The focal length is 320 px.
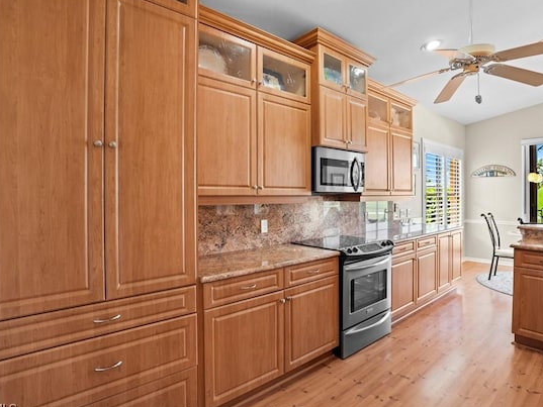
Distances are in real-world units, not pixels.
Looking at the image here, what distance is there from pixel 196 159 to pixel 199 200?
43cm

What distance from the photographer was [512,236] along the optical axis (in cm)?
632

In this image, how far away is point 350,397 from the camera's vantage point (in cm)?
222

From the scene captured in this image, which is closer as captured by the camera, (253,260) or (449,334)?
(253,260)

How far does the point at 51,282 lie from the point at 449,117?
22.5 ft

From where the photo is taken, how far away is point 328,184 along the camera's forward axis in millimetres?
2889

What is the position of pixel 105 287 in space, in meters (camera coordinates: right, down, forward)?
(-0.79, 0.40, 1.52)

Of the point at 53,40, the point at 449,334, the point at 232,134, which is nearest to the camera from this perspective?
the point at 53,40

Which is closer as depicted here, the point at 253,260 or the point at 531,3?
the point at 253,260

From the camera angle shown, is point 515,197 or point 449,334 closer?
point 449,334

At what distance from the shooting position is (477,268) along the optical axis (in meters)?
6.16

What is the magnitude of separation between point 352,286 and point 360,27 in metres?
2.28

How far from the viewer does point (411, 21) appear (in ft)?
9.34

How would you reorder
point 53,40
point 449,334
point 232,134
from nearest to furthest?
point 53,40 → point 232,134 → point 449,334

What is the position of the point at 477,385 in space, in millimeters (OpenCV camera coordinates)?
(1511, 1334, 2345)

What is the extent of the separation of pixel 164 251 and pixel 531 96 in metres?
6.54

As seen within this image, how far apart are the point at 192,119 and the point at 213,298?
1.05 metres

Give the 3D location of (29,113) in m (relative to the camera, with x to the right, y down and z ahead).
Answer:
(-1.00, -0.37, 1.33)

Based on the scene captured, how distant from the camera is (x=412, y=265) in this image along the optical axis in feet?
11.9

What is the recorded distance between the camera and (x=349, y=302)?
2711mm

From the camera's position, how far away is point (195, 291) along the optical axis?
1829 mm

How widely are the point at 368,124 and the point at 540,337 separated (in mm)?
2503

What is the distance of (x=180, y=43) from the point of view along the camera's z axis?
1.75 metres
